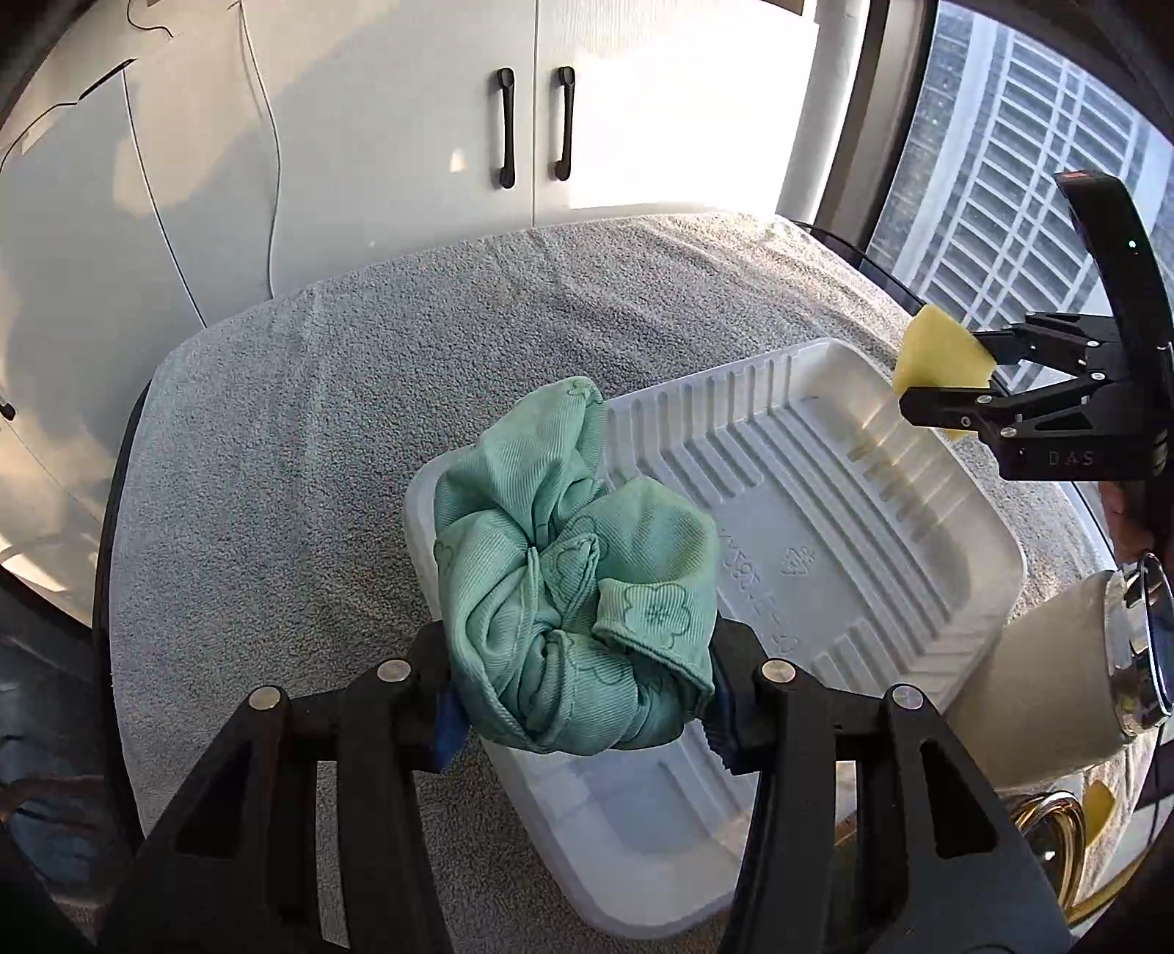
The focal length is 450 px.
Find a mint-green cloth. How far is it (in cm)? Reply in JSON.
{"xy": [577, 594], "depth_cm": 8.7}
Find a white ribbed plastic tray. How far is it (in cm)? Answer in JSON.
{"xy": [870, 564], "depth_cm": 19.1}
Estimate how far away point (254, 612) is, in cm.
15.9
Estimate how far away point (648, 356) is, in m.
0.270
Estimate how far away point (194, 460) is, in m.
0.204
